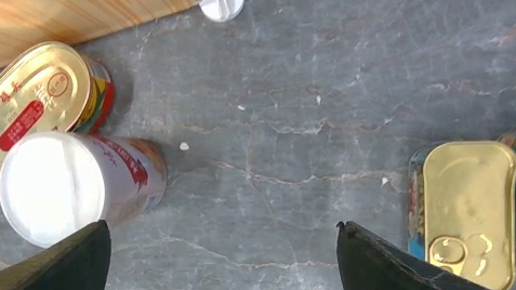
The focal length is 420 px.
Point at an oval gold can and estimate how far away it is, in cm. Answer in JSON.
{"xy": [52, 90], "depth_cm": 31.4}
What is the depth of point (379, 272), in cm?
11.0
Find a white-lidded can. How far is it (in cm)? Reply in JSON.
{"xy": [65, 182], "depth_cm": 22.9}
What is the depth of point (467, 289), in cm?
8.8
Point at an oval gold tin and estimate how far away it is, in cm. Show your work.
Position in the image: (468, 174)
Endpoints: (424, 216), (514, 216)
Span in the image = 514 - 424 = 90 px
Actual span ≈ 5.4 cm
Distance from the camera = focal length · actual span / span in the image = 420 · 5.4 / 90 = 25.2 cm
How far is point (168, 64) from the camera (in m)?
0.338
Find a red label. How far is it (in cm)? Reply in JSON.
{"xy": [34, 111], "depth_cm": 31.9}
